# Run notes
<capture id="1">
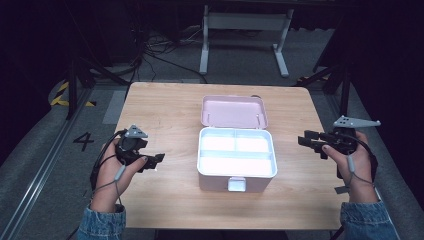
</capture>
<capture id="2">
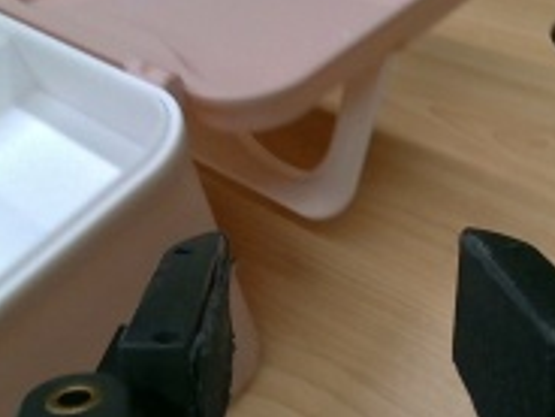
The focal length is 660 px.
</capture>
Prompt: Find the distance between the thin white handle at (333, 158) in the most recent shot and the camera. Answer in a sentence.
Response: The thin white handle at (333, 158) in the most recent shot lies at roughly 269 mm from the camera.

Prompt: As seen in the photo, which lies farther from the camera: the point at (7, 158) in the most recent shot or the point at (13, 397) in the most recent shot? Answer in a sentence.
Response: Of the point at (7, 158) in the most recent shot and the point at (13, 397) in the most recent shot, the camera is farther from the point at (7, 158) in the most recent shot.

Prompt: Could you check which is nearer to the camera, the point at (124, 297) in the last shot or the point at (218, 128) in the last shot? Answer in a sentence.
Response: From the camera's viewpoint, the closer of the point at (124, 297) in the last shot and the point at (218, 128) in the last shot is the point at (124, 297) in the last shot.

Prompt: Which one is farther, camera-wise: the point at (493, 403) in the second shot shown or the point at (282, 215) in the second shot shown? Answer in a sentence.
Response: Of the point at (493, 403) in the second shot shown and the point at (282, 215) in the second shot shown, the one with the larger depth is the point at (282, 215) in the second shot shown.

